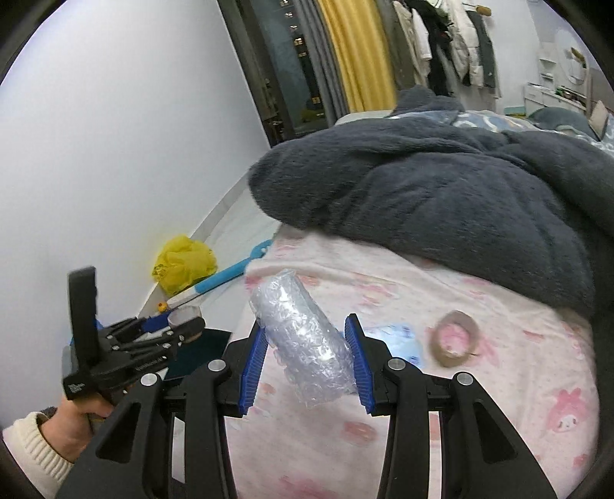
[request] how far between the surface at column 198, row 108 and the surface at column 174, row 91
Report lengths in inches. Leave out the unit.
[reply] 9.5
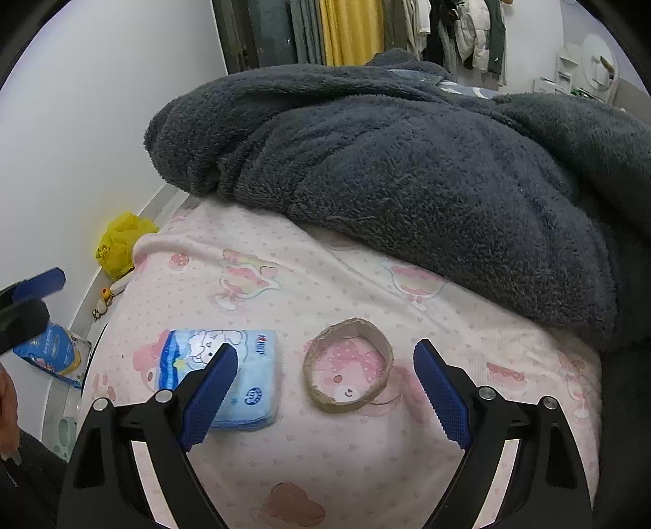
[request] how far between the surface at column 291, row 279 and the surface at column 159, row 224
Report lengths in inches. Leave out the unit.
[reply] 50.2
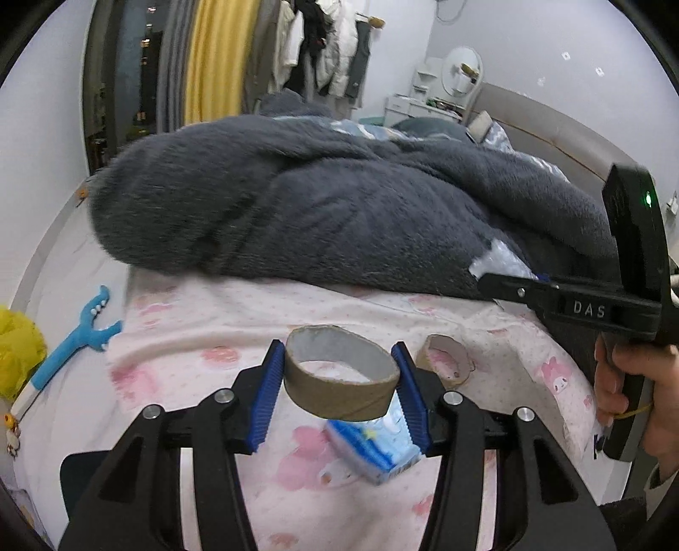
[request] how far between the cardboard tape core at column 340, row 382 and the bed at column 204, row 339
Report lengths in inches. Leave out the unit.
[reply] 5.2
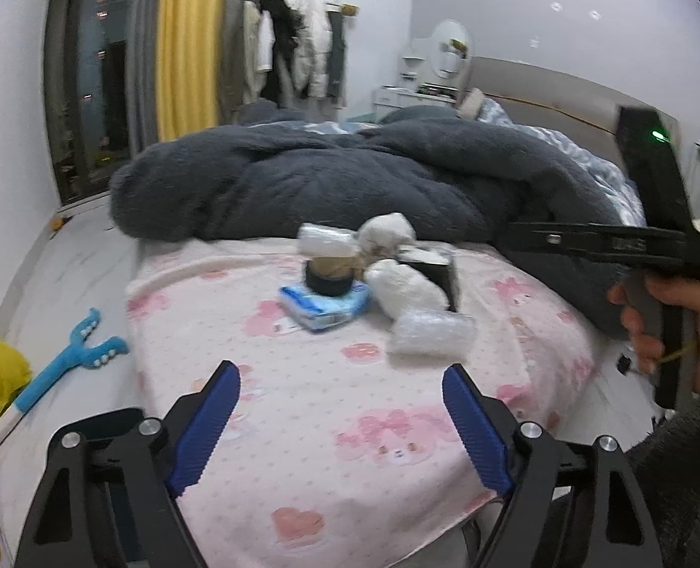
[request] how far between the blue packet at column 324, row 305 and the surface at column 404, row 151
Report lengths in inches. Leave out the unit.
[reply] 14.2
